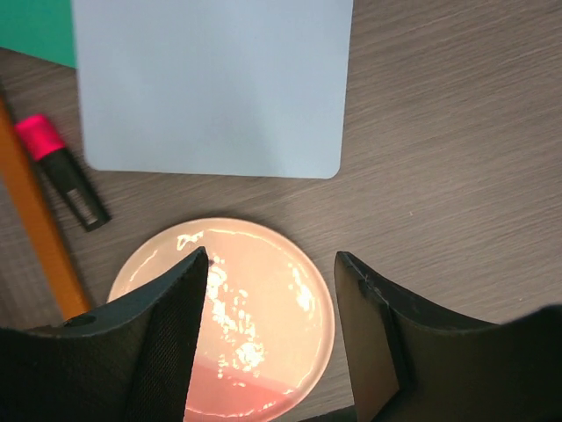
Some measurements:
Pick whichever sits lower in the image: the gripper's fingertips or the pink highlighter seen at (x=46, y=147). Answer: The gripper's fingertips.
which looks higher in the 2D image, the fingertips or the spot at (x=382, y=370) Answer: The fingertips.
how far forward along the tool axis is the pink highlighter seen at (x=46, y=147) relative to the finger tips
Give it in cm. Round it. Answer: Around 15 cm.
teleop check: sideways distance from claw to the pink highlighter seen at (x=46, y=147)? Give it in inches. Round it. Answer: Left by 8 in.
